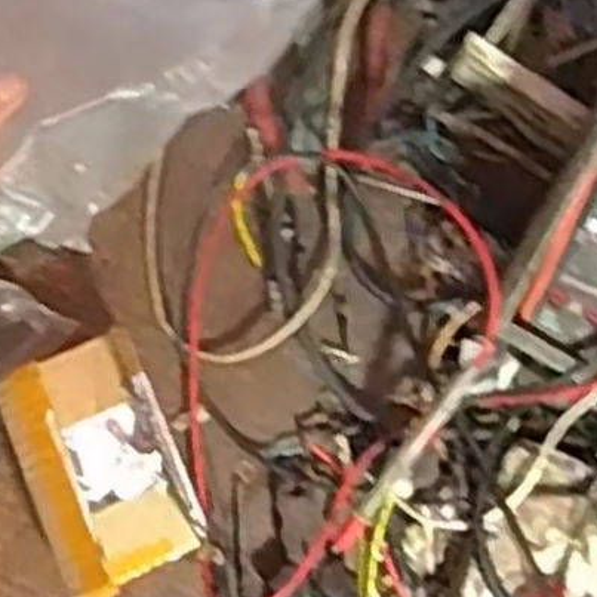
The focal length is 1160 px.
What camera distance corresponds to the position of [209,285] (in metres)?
0.616

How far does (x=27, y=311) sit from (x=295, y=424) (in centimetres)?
15.2

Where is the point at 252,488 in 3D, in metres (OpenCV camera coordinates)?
(-0.024, 0.098, 0.613)

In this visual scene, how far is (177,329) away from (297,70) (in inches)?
6.28

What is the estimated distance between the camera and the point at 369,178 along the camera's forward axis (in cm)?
62.8

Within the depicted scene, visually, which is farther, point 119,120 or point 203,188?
point 203,188

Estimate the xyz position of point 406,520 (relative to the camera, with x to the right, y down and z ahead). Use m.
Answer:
(0.054, 0.112, 0.610)

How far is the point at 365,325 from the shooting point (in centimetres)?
62.6

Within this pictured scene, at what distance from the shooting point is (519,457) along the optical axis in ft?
1.968

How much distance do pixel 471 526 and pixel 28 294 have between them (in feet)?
0.840

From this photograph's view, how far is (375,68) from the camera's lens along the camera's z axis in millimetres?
639

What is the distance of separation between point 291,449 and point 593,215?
191 mm

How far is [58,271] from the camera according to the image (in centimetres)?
61.5

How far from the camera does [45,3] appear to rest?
545 mm

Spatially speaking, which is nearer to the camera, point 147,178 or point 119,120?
point 119,120

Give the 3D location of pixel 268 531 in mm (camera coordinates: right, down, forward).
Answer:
(-16, 117, 604)

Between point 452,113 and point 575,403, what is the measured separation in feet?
0.555

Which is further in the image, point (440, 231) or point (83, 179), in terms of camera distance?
point (440, 231)

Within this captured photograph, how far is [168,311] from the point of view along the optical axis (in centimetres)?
60.7

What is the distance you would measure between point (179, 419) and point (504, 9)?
0.276m

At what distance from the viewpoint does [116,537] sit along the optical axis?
553 mm
